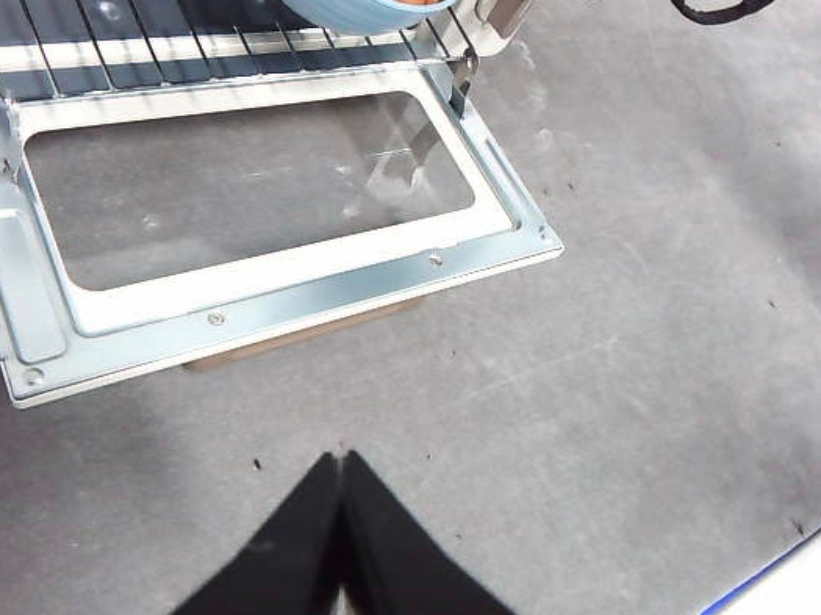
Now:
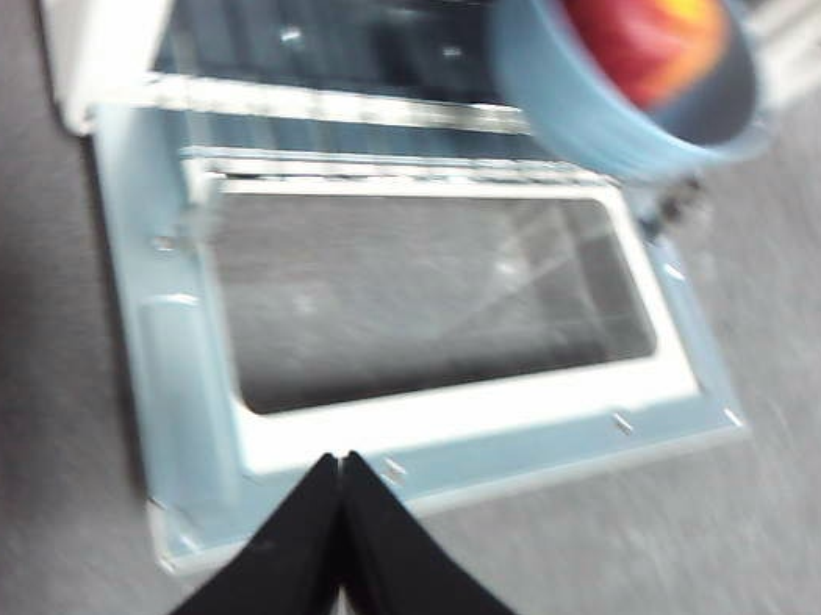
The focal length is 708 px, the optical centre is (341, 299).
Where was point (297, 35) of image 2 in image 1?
[112, 6]
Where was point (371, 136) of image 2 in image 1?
[181, 69]
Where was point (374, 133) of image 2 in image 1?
[184, 66]
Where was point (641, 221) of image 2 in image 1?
[450, 102]
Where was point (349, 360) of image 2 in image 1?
[198, 259]
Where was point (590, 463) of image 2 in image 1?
[407, 293]
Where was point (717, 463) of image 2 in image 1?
[568, 297]
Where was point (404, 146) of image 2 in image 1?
[209, 73]
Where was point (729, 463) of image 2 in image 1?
[581, 295]
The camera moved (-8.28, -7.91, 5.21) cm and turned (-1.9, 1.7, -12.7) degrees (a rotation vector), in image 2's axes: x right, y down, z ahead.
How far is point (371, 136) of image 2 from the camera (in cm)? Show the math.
Same point in image 1: (181, 69)
Lens distortion: small
Corrected for the turn = (181, 69) rotated by (1.9, -1.7, 12.7) degrees = (215, 9)
Shift in x = 215 - 371 = -156 px
Pixels from centre = 215 - 341 = -126 px
Depth = (focal length · move right - pixels from centre · move ahead) / shift = (708 · (-8.28) - (-126) · 5.21) / (-156) = (-5862.24 - (-656.46)) / (-156) = -5205.78 / (-156) = 33.4 cm
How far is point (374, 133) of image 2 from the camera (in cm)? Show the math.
Same point in image 1: (184, 66)
Lens distortion: small
Corrected for the turn = (184, 66) rotated by (1.9, -1.7, 12.7) degrees = (219, 7)
Shift in x = 219 - 374 = -155 px
Pixels from centre = 219 - 341 = -122 px
Depth = (focal length · move right - pixels from centre · move ahead) / shift = (708 · (-8.28) - (-122) · 5.21) / (-155) = (-5862.24 - (-635.62)) / (-155) = -5226.62 / (-155) = 33.7 cm
